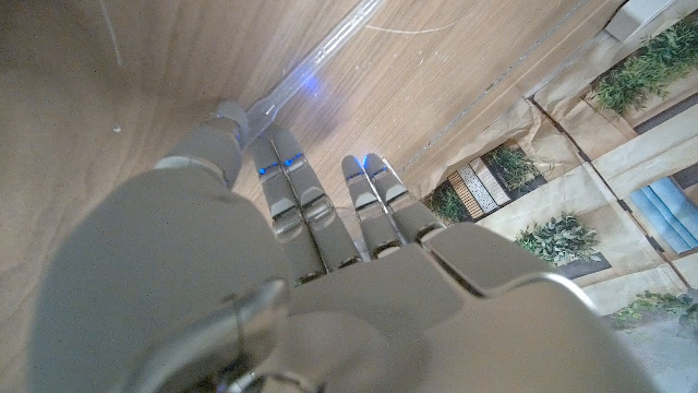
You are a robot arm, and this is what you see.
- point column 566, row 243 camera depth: 0.53 metres
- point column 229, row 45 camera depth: 0.11 metres
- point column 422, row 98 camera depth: 0.26 metres
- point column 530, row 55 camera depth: 0.36 metres
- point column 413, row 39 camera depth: 0.18 metres
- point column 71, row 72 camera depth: 0.09 metres
